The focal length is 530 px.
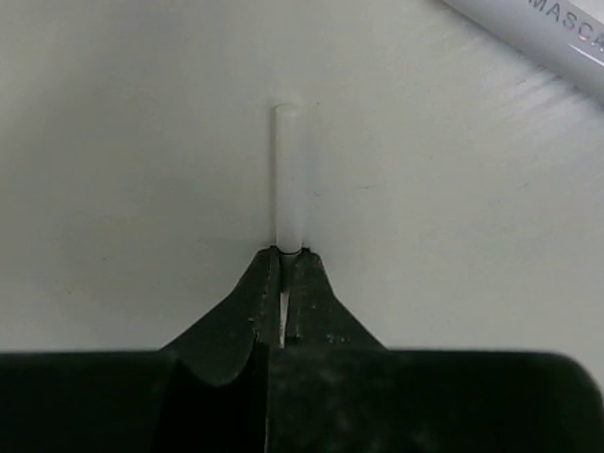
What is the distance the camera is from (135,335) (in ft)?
0.548

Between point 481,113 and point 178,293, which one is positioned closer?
point 481,113

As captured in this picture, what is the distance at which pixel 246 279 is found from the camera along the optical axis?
12.0 centimetres

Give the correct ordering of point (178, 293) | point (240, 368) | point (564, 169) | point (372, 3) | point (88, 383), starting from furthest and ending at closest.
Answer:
point (178, 293)
point (564, 169)
point (372, 3)
point (240, 368)
point (88, 383)

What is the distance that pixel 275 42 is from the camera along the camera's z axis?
0.390ft

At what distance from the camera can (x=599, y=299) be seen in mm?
157

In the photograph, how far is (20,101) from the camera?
0.128m

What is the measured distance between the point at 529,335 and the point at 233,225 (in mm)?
98

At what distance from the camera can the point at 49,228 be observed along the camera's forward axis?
147 millimetres

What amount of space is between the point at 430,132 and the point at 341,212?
1.24 inches

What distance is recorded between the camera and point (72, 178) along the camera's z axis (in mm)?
138

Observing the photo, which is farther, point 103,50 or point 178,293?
point 178,293

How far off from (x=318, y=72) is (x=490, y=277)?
7.8 cm

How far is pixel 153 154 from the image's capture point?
134 millimetres

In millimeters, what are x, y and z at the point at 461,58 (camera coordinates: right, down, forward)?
(37, -39, 120)

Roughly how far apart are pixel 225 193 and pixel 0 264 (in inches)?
2.77

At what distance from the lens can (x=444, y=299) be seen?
6.20 inches

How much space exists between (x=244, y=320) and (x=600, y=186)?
0.334ft

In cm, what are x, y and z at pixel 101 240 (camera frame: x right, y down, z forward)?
(-5.6, 0.4, 14.9)

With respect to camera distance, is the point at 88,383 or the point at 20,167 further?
the point at 20,167

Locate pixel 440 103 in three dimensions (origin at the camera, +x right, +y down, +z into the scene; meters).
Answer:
(0.033, -0.030, 0.125)

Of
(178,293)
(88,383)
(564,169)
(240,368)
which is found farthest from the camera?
(178,293)
